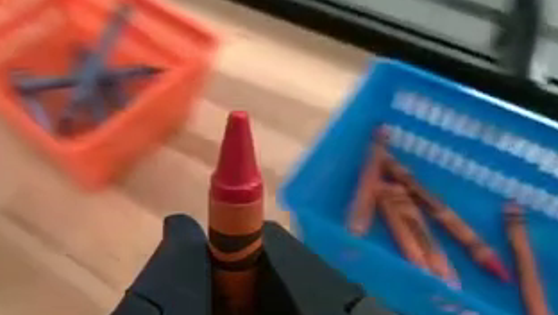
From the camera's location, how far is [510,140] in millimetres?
314

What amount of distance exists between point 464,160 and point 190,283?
0.917 feet

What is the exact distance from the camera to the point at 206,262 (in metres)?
0.085

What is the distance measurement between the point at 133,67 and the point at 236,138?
301 millimetres

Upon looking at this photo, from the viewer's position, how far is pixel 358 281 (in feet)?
0.936

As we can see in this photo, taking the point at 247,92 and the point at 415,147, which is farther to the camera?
the point at 247,92

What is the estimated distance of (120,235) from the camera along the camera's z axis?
0.306 metres

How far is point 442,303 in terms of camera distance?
25.7 cm

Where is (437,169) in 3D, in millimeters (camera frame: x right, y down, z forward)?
(87, 6, 343)

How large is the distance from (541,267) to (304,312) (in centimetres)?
27.6

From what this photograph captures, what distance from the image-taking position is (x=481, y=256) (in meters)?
0.309

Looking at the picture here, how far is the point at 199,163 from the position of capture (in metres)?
0.342

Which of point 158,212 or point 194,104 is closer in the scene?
point 158,212

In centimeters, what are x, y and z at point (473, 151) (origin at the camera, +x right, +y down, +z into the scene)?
(10.1, -0.4, 32.7)

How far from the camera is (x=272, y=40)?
0.415m

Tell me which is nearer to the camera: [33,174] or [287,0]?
[33,174]

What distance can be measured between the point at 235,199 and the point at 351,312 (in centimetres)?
2.4
